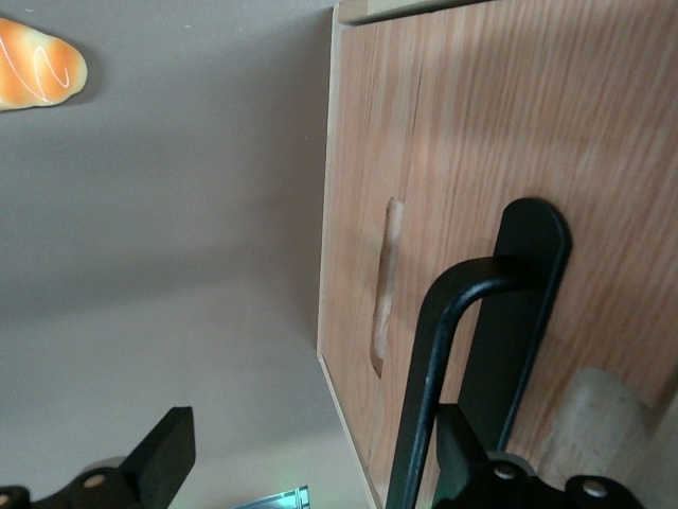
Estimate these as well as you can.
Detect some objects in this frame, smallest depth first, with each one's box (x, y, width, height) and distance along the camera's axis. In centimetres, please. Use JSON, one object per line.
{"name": "wooden cabinet", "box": [319, 0, 359, 506], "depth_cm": 18.2}
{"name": "orange bread roll", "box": [0, 18, 87, 92], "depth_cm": 25.9}

